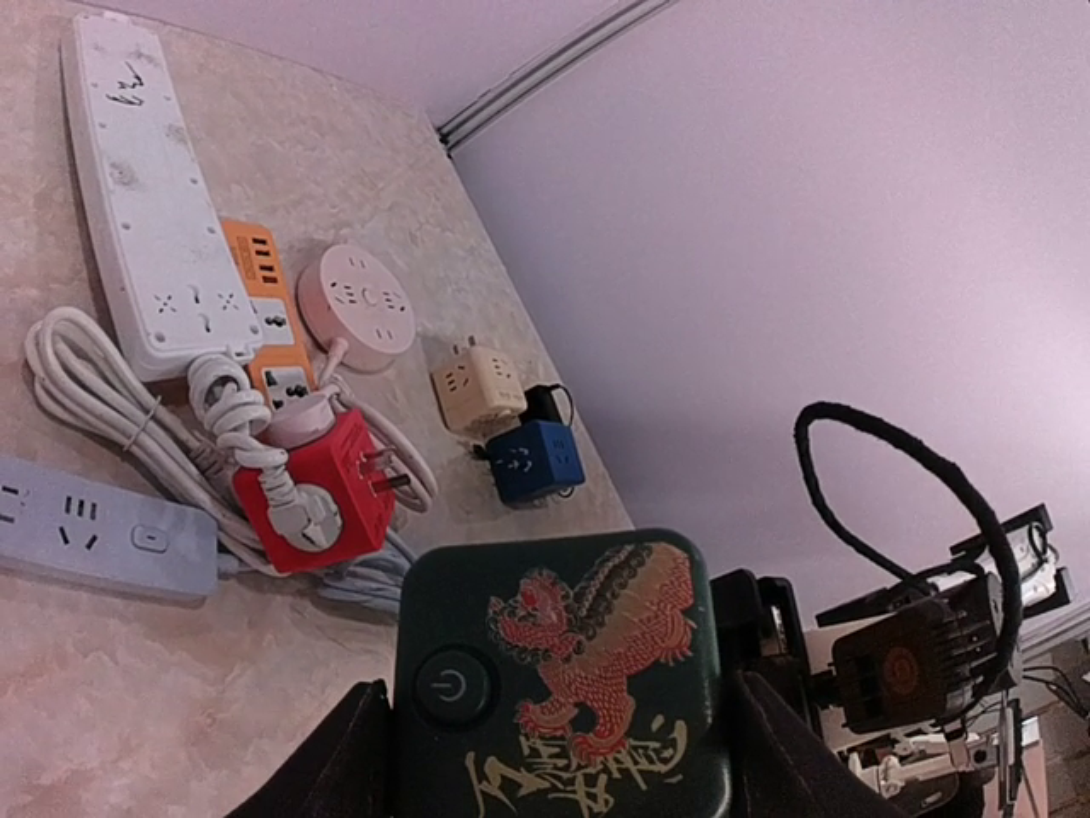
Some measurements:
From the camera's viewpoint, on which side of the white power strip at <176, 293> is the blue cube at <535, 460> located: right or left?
Right.
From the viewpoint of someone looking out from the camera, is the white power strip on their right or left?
Left.
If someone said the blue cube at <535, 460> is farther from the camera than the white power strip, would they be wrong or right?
Right.
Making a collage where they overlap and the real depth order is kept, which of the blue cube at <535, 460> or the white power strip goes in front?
The white power strip.
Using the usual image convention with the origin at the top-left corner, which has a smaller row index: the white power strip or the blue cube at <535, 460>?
The white power strip.
